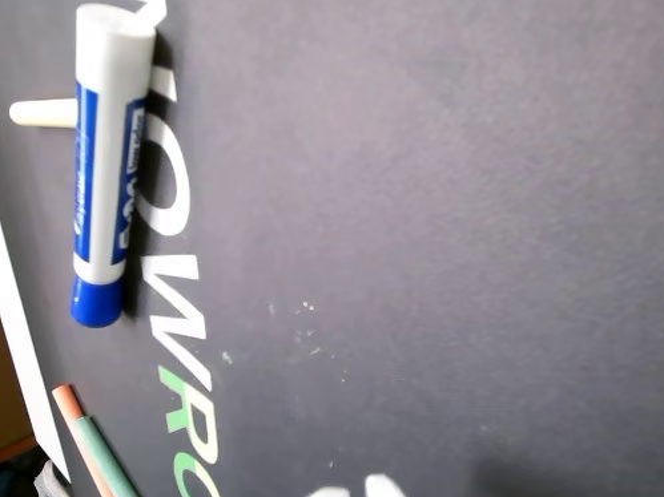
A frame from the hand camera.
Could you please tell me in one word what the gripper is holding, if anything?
Nothing

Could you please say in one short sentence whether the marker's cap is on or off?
The marker's cap appears to be on.

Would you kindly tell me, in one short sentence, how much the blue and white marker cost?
I'm sorry, but I can't tell its price from the photo.

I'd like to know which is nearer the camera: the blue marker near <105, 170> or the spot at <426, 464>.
The spot at <426, 464>

